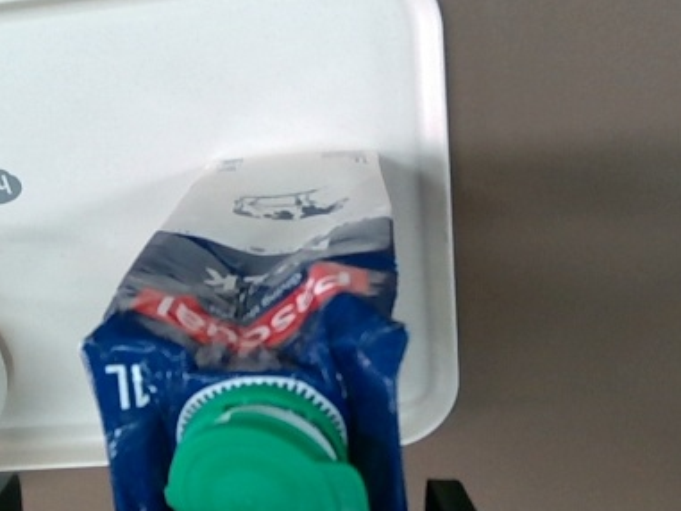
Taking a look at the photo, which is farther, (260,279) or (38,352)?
(38,352)

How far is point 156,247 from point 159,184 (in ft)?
0.406

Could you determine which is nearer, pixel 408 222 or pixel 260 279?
pixel 260 279

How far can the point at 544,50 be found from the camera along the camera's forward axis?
289 millimetres

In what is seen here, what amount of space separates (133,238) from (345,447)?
0.691ft

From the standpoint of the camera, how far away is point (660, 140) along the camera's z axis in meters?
0.301

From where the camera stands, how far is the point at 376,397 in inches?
4.80

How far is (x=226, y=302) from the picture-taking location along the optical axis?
0.530 feet

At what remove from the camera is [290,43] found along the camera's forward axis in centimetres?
28.2

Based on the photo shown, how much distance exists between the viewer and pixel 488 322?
32.5 centimetres

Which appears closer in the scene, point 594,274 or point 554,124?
point 554,124

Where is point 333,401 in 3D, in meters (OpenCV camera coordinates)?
(-0.002, 0.026, 0.123)

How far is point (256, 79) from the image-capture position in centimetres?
28.7

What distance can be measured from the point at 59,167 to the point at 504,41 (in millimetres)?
197

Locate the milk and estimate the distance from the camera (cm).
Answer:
(252, 406), 11.7 cm

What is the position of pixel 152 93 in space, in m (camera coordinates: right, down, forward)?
(-0.080, -0.069, 0.287)

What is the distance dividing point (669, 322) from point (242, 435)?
0.271 m

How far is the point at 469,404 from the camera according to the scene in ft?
1.109
